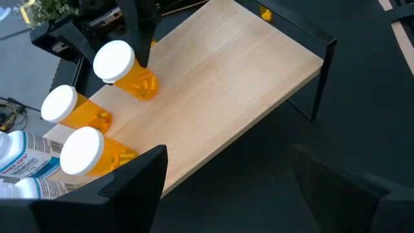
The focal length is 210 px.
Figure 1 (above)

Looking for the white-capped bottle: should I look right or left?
left
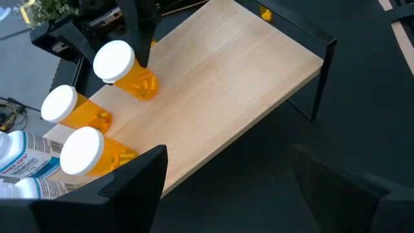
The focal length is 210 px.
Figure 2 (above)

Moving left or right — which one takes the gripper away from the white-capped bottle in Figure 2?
right
